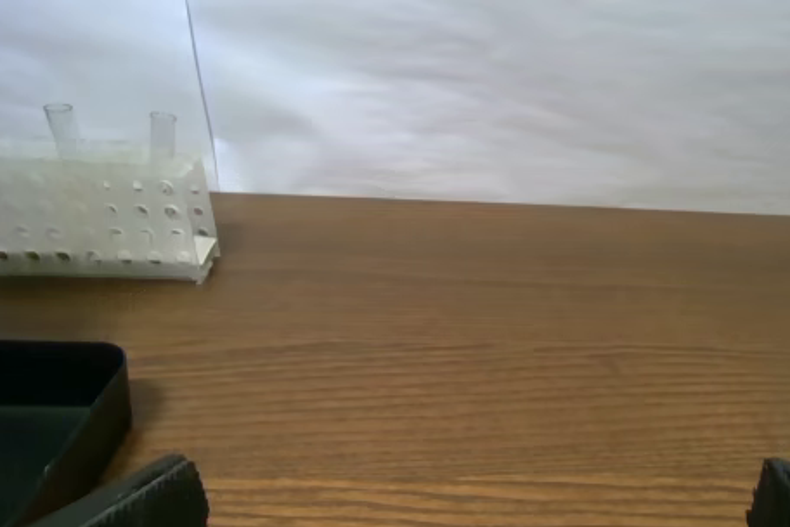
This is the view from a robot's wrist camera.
the white perforated plastic rack at pixel (94,210) from gripper fingertips:
431 mm.
